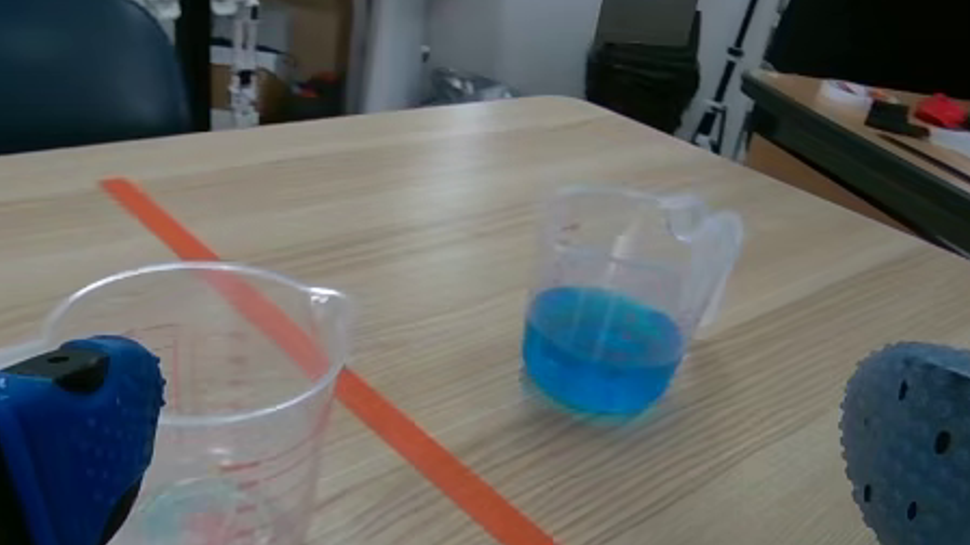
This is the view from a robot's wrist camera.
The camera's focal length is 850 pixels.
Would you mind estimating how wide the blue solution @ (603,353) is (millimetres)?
I'd say 72 millimetres.
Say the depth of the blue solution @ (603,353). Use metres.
The blue solution @ (603,353) sits about 0.388 metres away.
